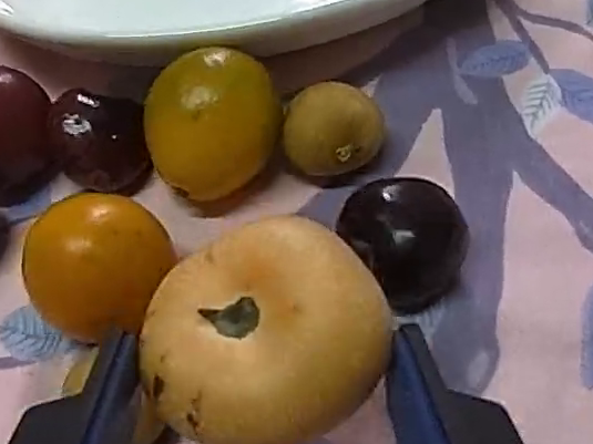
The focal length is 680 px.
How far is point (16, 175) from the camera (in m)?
0.196
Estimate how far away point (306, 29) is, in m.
0.193
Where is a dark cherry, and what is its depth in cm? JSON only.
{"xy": [402, 225], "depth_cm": 15.7}
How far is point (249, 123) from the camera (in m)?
0.180
